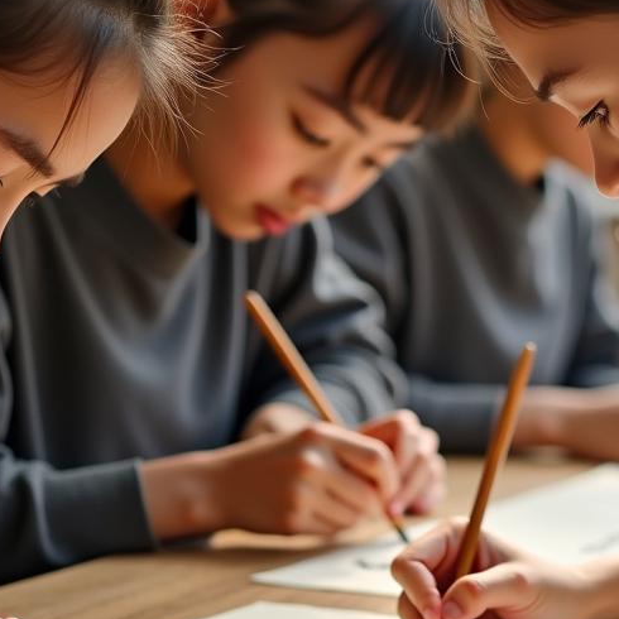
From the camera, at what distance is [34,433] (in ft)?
3.96

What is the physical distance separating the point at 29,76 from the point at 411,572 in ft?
1.03

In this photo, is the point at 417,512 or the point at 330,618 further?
the point at 417,512

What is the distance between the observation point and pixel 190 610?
902 millimetres

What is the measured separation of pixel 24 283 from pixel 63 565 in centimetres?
24

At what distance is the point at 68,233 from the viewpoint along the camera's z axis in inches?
48.6

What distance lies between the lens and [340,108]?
1168 millimetres

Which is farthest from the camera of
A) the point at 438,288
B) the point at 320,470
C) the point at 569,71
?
the point at 438,288

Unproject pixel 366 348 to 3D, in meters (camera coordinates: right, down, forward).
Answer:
(0.05, 0.04, 1.49)

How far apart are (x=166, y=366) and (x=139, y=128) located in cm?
21

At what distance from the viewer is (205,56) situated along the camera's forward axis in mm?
1074

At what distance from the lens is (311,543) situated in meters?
1.09

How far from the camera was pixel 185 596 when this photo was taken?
36.9 inches

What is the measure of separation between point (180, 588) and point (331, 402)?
0.41 meters

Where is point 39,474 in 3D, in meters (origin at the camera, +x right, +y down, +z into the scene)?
(-0.19, 0.11, 1.09)

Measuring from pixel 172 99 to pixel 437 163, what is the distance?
88 cm

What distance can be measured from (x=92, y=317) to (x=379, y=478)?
0.29m

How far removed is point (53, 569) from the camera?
107cm

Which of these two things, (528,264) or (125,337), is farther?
(528,264)

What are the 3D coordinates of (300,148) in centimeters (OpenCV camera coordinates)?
(-1, -12, 120)

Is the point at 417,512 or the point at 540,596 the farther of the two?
the point at 417,512

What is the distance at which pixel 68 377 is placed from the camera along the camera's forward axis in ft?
4.07

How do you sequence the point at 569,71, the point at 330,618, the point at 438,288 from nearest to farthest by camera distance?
the point at 569,71 → the point at 330,618 → the point at 438,288
